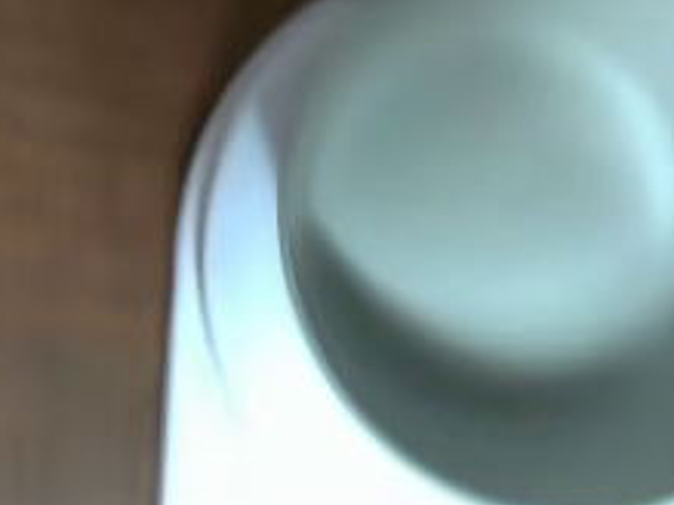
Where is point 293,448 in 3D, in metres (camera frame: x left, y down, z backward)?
(0.010, 0.044, -0.226)

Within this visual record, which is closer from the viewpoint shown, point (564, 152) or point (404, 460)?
point (404, 460)

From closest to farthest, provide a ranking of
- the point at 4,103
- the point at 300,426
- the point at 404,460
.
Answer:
the point at 404,460 → the point at 300,426 → the point at 4,103

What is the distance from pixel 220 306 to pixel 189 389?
2.4 centimetres

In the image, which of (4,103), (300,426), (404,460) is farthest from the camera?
(4,103)

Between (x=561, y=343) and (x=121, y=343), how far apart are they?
0.108m

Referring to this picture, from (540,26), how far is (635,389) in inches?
3.35

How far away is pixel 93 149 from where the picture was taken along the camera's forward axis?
9.91 inches

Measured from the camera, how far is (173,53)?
257 millimetres

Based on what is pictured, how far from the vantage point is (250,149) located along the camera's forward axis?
0.220 m

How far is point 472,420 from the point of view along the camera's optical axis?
217 mm

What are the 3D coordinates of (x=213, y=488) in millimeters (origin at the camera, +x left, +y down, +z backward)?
(28, 55, -231)

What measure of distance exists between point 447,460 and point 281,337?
5.0 cm

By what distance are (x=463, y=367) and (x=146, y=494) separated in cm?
8.7

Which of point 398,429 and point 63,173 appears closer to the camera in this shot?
point 398,429

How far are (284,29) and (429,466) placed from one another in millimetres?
113

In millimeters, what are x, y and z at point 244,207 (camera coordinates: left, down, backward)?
(20, -9, -219)

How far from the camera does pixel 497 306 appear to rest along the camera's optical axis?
0.754ft

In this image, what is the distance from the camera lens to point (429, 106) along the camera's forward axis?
0.227 m

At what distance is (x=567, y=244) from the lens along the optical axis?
0.767 ft

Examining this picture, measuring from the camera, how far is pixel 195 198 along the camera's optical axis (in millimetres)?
234

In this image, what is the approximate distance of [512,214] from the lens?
231 mm
